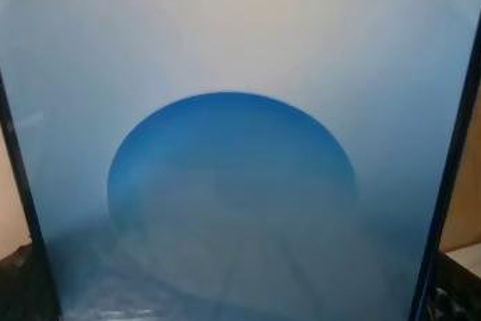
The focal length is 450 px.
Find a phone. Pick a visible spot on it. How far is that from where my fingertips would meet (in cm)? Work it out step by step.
Where the fingertips would meet: pixel (241, 272), depth ≈ 9.5 cm
Phone: pixel (233, 39), depth ≈ 6.6 cm
Ahead = object depth − fingertip depth = 6.6 − 9.5 = -2.9 cm
Right of the fingertips ≈ -0.1 cm
Down from the fingertips ≈ -4.4 cm
Total distance = √(ahead² + right² + down²) = √((-2.9)² + (-0.1)² + (-4.4)²) = 5.3 cm
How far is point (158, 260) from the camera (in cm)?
8.4
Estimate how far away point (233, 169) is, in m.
0.08
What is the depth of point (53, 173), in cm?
7.6
